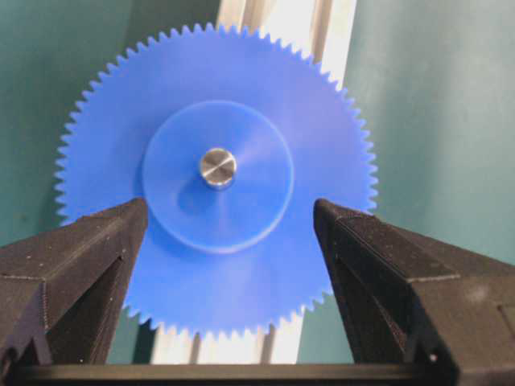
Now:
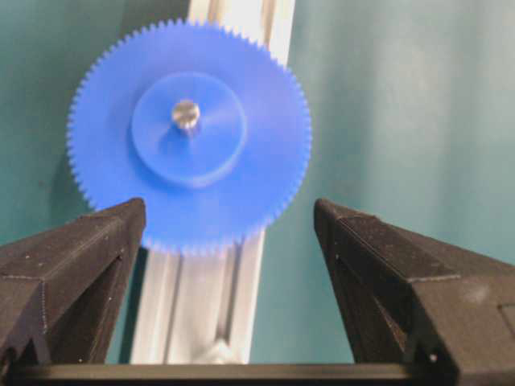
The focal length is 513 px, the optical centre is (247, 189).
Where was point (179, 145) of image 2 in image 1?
[205, 203]
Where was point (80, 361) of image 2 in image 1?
on the gripper
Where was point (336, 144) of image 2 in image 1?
[397, 183]
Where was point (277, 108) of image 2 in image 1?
[337, 152]
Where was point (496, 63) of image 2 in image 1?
out of view
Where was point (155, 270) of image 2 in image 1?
[166, 349]
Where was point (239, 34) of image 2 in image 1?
[290, 50]
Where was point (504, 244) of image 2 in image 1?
out of view
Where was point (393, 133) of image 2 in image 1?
[469, 171]
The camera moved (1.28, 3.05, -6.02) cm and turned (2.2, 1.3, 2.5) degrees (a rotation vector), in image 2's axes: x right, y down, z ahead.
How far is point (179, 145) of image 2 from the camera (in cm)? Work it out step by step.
Match in image 1: (205, 203)
Lens distortion: small
With the camera's turn undone = (205, 203) rotated by (-2.2, -1.3, -2.5) degrees = (194, 225)
Disparity in y = 225 - 145 = 80 px
Pixels from centre = 225 - 189 = 36 px
Depth = (focal length · move down - pixels from centre · move ahead) / disparity = (513 · 3.05 - 36 · (-6.02)) / 80 = (1564.65 - (-216.72)) / 80 = 1781.37 / 80 = 22.3 cm
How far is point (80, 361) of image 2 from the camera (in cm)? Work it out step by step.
Match in image 1: it moves with the camera, so can't triangulate
Estimated depth ≈ 12.0 cm
